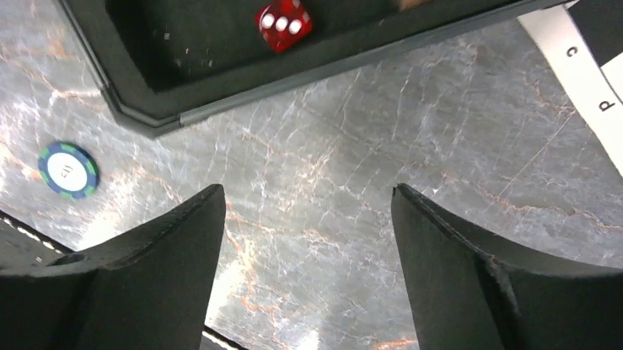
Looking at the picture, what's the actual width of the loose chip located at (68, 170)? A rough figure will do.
4 centimetres
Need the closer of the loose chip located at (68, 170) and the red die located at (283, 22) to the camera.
The red die
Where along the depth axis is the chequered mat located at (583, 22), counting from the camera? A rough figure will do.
18 centimetres
